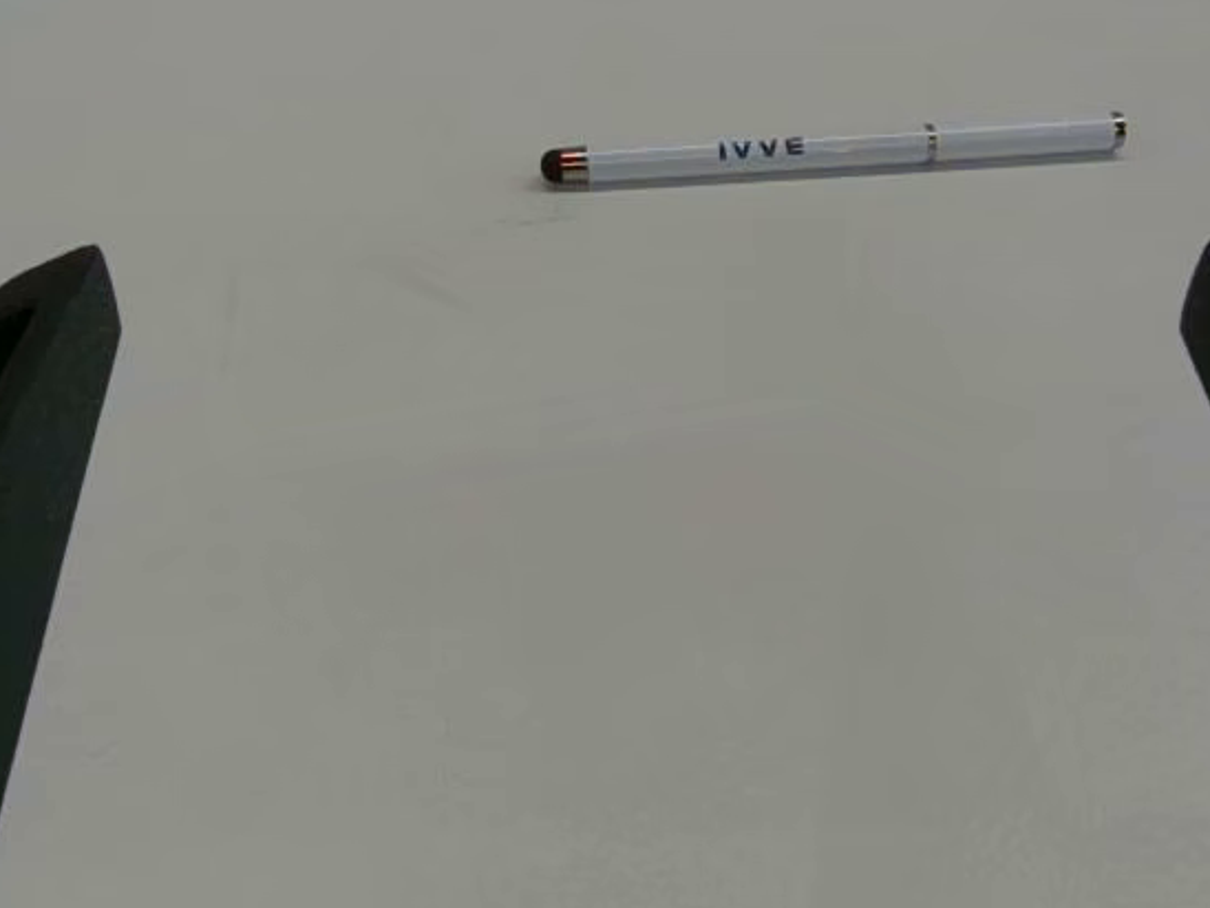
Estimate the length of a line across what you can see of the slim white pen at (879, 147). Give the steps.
Real size: about 14.2 cm
Edges: (541, 168), (1128, 132)
Size in pixels = sqrt((1128 - 541)^2 + (168 - 132)^2) = 588 px
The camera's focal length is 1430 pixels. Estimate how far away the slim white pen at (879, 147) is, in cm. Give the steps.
Depth = focal length * real size / size in pixels = 1430 * 14.2 / 588 = 34.5 cm
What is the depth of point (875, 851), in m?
0.211
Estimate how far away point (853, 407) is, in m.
0.283
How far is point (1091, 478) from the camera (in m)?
0.266
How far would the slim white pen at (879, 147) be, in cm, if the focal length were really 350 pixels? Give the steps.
Depth = focal length * real size / size in pixels = 350 * 14.2 / 588 = 8.5 cm
